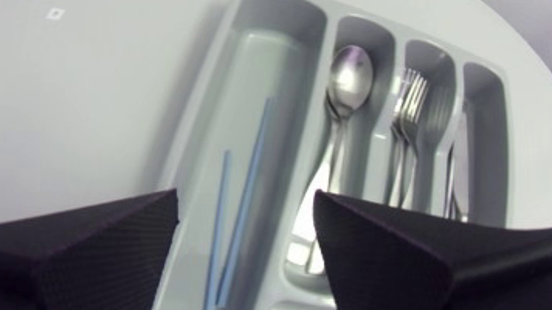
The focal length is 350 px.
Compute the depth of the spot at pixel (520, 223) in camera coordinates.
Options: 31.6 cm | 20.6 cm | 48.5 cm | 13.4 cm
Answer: 31.6 cm
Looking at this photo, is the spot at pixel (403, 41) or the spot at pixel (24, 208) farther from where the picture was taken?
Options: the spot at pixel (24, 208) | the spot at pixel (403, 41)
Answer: the spot at pixel (403, 41)
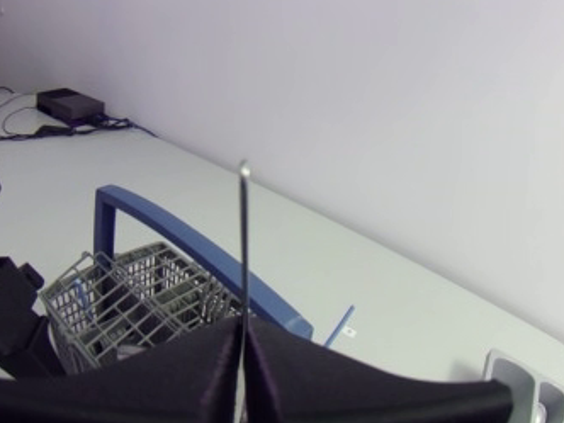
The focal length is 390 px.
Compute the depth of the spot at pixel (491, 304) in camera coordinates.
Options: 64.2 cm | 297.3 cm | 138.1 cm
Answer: 64.2 cm
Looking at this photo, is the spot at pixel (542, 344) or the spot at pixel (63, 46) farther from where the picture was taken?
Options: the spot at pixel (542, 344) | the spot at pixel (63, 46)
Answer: the spot at pixel (63, 46)
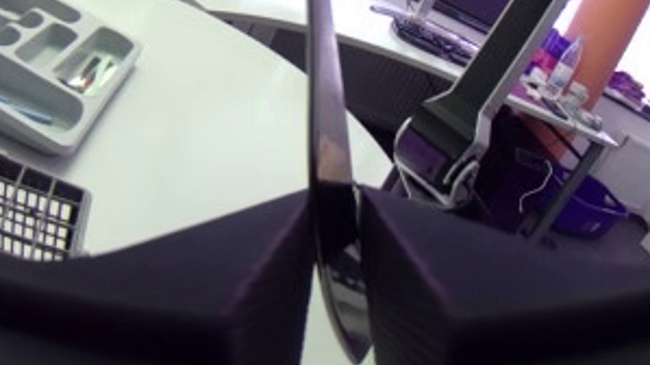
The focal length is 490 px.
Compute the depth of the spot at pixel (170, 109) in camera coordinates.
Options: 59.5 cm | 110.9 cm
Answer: 59.5 cm
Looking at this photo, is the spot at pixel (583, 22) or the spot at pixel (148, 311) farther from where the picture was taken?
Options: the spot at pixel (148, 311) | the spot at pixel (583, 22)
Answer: the spot at pixel (583, 22)
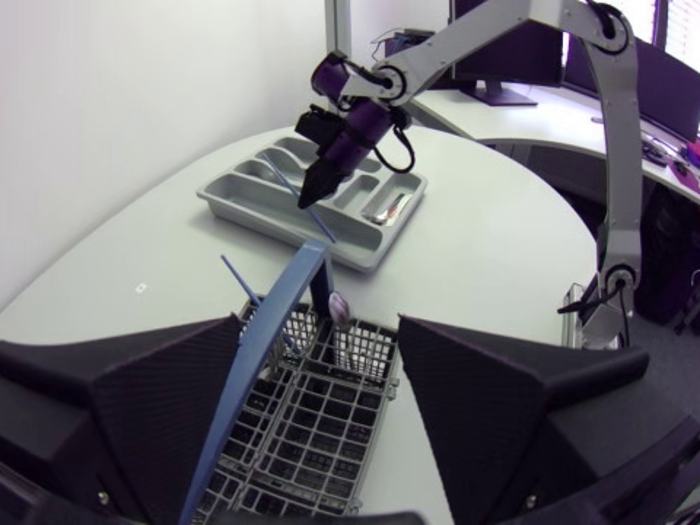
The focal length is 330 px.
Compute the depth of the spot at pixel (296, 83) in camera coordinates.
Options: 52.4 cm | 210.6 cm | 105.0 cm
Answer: 105.0 cm
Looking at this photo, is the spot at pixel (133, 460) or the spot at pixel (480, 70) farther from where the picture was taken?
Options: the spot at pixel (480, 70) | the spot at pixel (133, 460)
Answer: the spot at pixel (480, 70)
